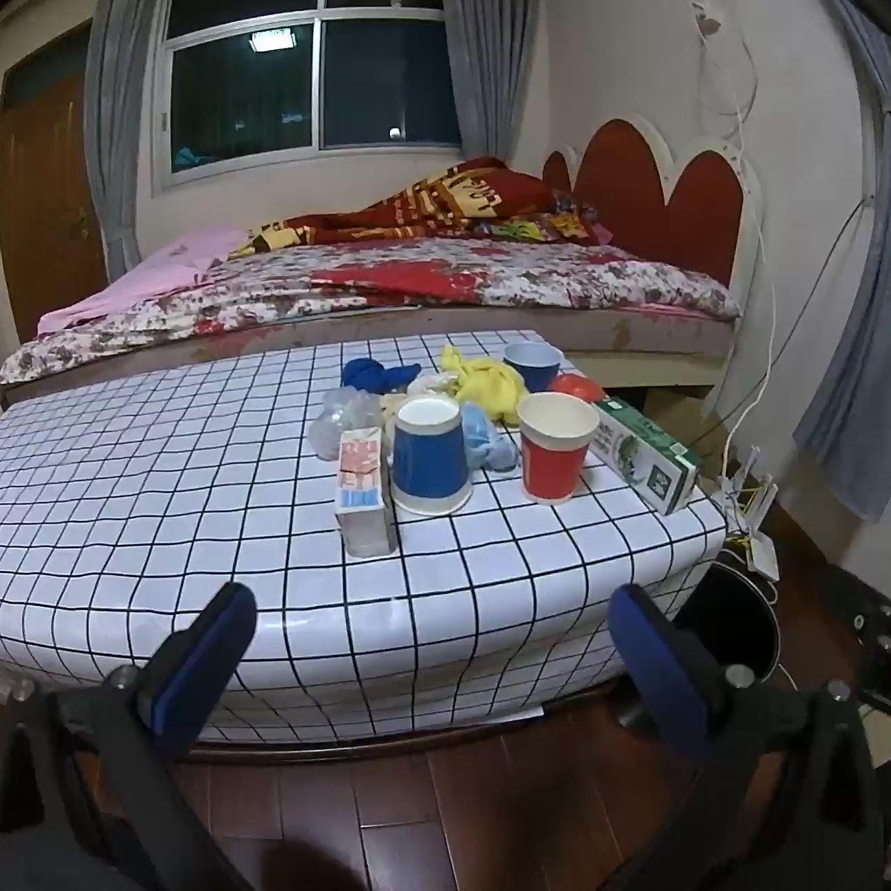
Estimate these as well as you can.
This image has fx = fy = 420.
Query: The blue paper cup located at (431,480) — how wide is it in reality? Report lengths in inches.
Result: The blue paper cup located at (431,480): about 2.3 in.
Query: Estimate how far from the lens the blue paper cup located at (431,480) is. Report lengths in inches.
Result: 13.3 in from the camera.
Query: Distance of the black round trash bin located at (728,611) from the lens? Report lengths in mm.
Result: Depth: 527 mm.
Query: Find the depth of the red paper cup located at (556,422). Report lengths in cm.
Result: About 33.3 cm.
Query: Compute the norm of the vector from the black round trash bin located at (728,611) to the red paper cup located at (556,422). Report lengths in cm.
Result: Best guess: 50.8 cm.
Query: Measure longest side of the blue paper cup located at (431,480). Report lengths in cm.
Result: Around 9.9 cm, longest side.
